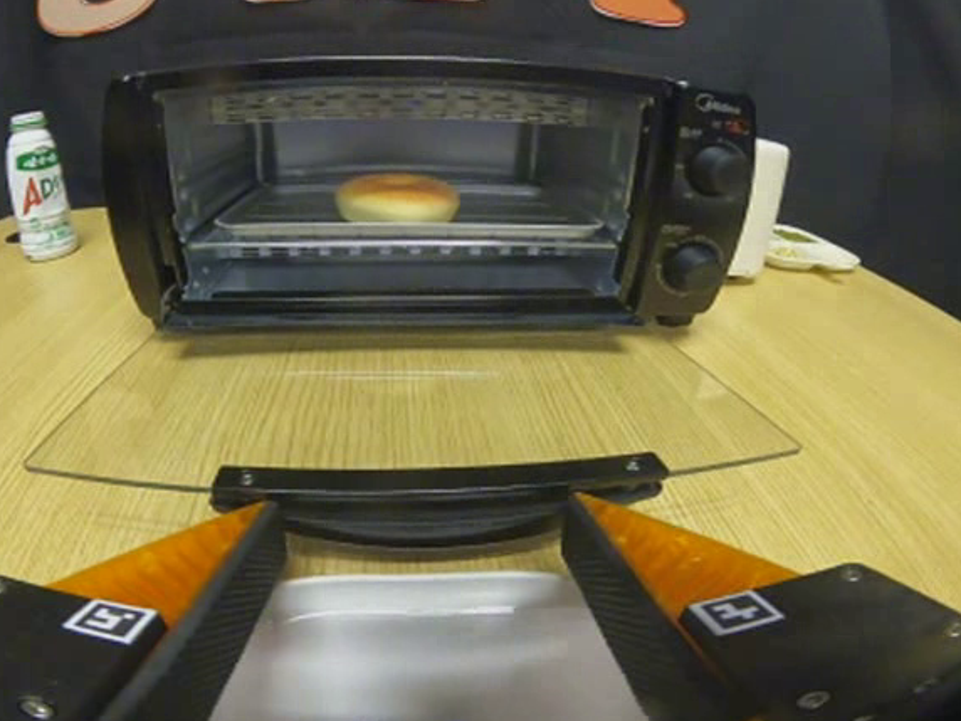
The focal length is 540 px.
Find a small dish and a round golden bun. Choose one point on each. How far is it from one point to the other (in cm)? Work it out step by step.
Small dish: at (813, 249), depth ≈ 52.4 cm
Round golden bun: at (397, 197), depth ≈ 32.3 cm
Difference in the image plane ≈ 49.0 cm
Depth difference = 52.4 - 32.3 = 20.1 cm
Distance = √(difference in the image plane² + depth difference²) = √(49.0² + 20.1²) = 53.0 cm
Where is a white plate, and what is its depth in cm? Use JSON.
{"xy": [424, 686], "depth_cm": 11.9}
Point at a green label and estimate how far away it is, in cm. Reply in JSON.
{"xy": [39, 185], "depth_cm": 44.1}
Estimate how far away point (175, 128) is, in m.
0.271
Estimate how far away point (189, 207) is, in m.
0.304
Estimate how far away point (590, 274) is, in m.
0.335
